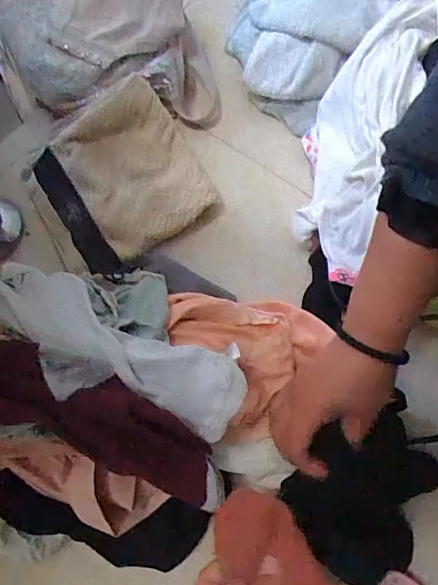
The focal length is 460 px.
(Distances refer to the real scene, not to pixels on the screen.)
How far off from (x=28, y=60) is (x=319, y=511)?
49.1 cm

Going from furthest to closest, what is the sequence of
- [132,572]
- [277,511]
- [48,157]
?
[48,157]
[132,572]
[277,511]

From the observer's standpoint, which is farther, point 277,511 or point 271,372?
point 271,372

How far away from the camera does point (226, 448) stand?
0.376 meters

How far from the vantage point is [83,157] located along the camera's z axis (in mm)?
458

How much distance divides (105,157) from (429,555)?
1.581ft

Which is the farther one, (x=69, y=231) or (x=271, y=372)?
(x=69, y=231)

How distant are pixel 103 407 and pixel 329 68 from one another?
413mm

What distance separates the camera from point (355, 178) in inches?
15.84

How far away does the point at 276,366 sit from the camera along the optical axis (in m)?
0.384

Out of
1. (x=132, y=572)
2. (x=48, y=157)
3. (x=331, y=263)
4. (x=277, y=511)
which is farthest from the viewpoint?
(x=48, y=157)

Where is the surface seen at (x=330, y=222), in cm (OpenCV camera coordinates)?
(10.4, -6.5, 42.6)

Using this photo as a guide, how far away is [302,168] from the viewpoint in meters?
0.488

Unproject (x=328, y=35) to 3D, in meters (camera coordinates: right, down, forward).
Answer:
(0.116, -0.271, 0.481)

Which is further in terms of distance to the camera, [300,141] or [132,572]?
[300,141]

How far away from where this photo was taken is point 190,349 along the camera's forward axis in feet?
1.082

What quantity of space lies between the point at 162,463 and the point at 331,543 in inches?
6.50

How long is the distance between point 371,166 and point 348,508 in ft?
0.935

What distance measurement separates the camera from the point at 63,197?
455 millimetres

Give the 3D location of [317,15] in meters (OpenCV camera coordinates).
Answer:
(0.106, -0.296, 0.489)

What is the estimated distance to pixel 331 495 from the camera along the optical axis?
1.194 feet

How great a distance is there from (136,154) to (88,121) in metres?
0.055

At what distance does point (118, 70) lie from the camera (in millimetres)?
470
